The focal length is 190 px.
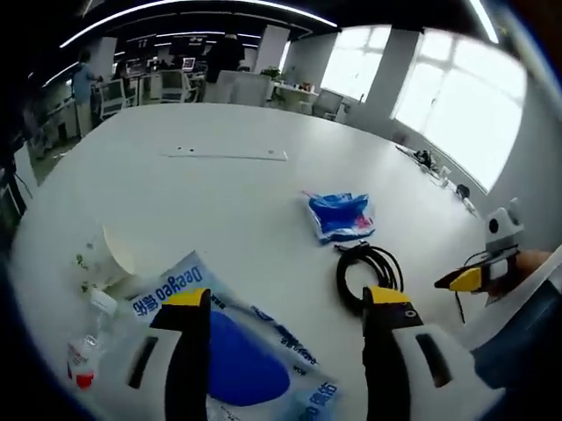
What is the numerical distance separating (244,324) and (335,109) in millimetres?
2986

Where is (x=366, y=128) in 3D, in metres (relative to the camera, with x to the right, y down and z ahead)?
(1.274, -1.286, 2.588)

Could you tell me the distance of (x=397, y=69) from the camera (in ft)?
5.868

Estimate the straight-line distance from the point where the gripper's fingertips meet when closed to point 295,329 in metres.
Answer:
0.089

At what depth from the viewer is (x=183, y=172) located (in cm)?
31.3

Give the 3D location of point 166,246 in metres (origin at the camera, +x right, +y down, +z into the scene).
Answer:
(-0.153, 0.048, 0.196)

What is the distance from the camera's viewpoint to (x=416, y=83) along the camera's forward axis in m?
1.636

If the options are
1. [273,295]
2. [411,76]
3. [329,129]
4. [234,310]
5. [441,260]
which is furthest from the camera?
[411,76]

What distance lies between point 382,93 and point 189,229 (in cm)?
309.5

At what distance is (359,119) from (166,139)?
10.039 feet

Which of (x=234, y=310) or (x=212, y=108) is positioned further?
(x=212, y=108)

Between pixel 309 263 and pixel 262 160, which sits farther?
pixel 262 160

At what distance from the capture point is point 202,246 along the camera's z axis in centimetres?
21.3

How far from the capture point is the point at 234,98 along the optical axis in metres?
1.298

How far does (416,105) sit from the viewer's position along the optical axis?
175.3cm

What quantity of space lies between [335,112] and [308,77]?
8.034 ft

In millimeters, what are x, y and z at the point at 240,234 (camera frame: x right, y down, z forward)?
(-64, 35, 244)

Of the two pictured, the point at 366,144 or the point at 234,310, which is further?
the point at 366,144

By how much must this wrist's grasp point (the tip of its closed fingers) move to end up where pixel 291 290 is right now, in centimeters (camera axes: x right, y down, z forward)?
(0.7, 4.6, 7.7)

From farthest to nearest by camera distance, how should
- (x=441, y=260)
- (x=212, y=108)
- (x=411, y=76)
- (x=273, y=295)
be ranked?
(x=411, y=76), (x=212, y=108), (x=441, y=260), (x=273, y=295)

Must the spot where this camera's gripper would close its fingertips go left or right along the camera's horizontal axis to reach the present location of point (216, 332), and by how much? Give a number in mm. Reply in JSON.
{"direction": "left", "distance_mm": 62}

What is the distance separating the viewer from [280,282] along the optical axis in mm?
207

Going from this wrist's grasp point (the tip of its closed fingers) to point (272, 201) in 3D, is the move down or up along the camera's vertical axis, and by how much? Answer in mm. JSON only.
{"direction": "up", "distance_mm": 63}

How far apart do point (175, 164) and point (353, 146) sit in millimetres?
674

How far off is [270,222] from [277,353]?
184mm

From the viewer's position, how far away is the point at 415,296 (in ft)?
0.738

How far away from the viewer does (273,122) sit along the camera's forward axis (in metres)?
0.684
